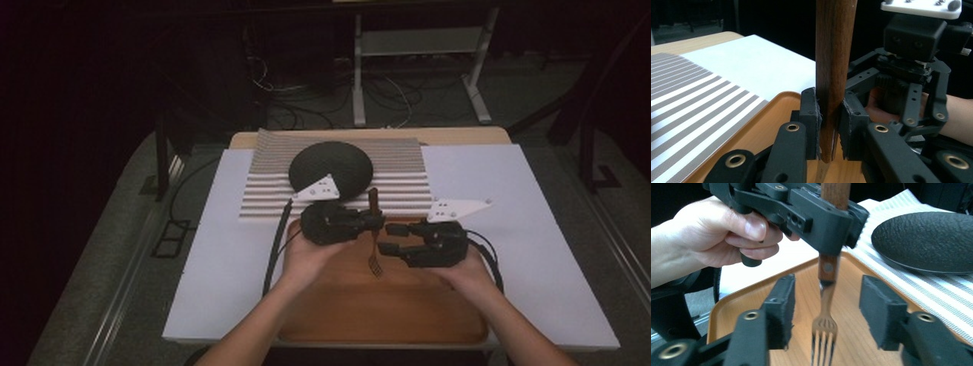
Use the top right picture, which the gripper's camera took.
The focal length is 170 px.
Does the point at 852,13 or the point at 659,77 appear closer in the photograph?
the point at 852,13

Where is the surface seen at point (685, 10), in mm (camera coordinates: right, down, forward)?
(-1489, -945, 1925)

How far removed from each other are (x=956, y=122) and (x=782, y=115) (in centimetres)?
26.4

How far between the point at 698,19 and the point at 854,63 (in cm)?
260.1

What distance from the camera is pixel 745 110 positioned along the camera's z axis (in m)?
0.29

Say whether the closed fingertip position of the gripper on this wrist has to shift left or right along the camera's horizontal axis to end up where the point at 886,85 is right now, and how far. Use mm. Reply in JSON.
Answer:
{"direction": "right", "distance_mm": 66}

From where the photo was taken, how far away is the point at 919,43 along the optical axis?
13.4 cm

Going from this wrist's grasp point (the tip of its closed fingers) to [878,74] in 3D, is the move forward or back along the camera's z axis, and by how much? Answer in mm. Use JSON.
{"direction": "forward", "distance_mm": 56}

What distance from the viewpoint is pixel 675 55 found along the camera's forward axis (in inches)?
14.03

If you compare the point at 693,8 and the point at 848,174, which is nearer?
the point at 848,174

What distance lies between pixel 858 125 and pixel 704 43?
1.709 ft

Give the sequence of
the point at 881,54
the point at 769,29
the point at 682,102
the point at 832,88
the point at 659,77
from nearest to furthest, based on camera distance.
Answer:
the point at 832,88, the point at 881,54, the point at 682,102, the point at 659,77, the point at 769,29

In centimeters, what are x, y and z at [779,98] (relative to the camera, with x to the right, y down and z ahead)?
(-6.4, 1.4, 32.8)

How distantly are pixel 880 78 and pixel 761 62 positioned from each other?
33.8 centimetres

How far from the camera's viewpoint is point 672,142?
21.0cm

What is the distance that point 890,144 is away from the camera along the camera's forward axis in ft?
0.19

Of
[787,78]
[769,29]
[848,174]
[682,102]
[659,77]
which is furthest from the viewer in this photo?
[769,29]

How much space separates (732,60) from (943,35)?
1.323 feet

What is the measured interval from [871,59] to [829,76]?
0.392 feet

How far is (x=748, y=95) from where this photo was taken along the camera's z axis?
32.0 centimetres

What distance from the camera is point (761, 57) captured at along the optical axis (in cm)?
45.1

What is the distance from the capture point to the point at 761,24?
1.19 metres

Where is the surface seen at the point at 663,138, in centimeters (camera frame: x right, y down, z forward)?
(-19.2, 6.0, 21.1)

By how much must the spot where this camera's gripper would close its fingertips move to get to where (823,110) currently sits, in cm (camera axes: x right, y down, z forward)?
(-0.3, 0.4, -1.8)

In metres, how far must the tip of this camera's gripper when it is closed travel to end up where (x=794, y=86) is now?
0.28

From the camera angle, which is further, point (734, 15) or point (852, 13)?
point (734, 15)

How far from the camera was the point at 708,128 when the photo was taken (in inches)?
9.48
